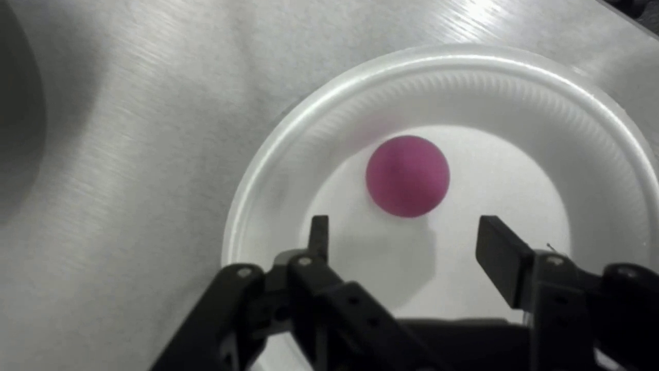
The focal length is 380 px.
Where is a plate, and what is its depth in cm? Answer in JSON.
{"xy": [464, 58], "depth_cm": 16.9}
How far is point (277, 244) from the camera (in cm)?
20.4
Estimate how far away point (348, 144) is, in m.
0.194
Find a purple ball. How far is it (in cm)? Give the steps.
Pixel: (408, 176)
Opposite edges: (365, 176), (449, 176)
Apparent span = 449 - 365 = 84 px
True span: about 4.4 cm
Distance from the camera = focal length * true span / apparent span = 380 * 4.4 / 84 = 19.9 cm
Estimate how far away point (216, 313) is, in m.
0.097
